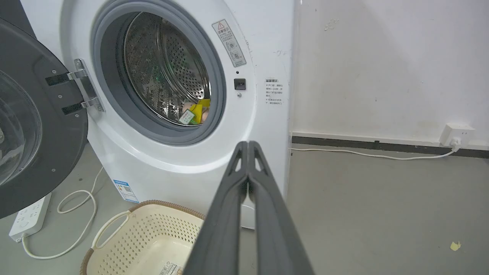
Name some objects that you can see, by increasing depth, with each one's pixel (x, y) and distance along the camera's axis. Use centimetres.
- white washing machine: [274, 154], 40.1 cm
- beige plastic laundry basket: [154, 237], 58.8 cm

